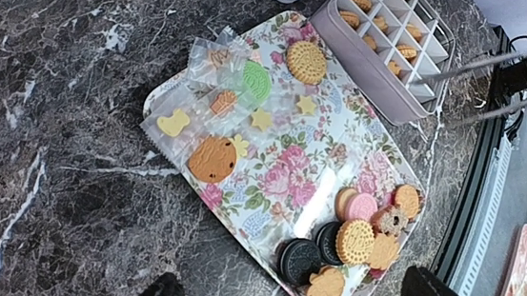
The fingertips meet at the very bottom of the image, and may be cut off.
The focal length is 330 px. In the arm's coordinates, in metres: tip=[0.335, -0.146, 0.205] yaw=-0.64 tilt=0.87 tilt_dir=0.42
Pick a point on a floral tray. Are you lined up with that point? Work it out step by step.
Floral tray: at (275, 200)
Going straight down, the gripper lands at: (180, 244)
Offset right in the image ≈ 0.087 m
Offset up in the image ≈ 0.042 m
Image right, in the arm's axes = (cos(yaw), sin(yaw)) = (cos(-0.64), sin(-0.64)) = (0.802, -0.597)
Image up, in the arm's axes = (-sin(yaw), cos(yaw)) = (0.597, 0.802)
Move = offset right · image right + offset up · image up = 0.087 · (0.802, -0.597) + 0.042 · (0.597, 0.802) = (0.095, -0.018) m
Target = tip + move = (0.335, -0.146) + (0.095, -0.018) = (0.430, -0.164) m
Distance to move = √(0.095² + (-0.018)²) = 0.097 m
Lined up (within 0.02 m)? 0.097 ≥ 0.02, so no
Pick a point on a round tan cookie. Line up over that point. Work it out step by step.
Round tan cookie: at (306, 60)
Going straight down, the gripper lands at: (180, 244)
Offset right in the image ≈ 0.117 m
Offset up in the image ≈ 0.188 m
Image right, in the arm's axes = (cos(yaw), sin(yaw)) = (cos(-0.64), sin(-0.64)) = (0.802, -0.597)
Image up, in the arm's axes = (-sin(yaw), cos(yaw)) = (0.597, 0.802)
Move = offset right · image right + offset up · image up = 0.117 · (0.802, -0.597) + 0.188 · (0.597, 0.802) = (0.206, 0.081) m
Target = tip + move = (0.335, -0.146) + (0.206, 0.081) = (0.541, -0.065) m
Distance to move = √(0.206² + 0.081²) = 0.221 m
Lined up already (within 0.02 m)? 0.221 ≥ 0.02, so no
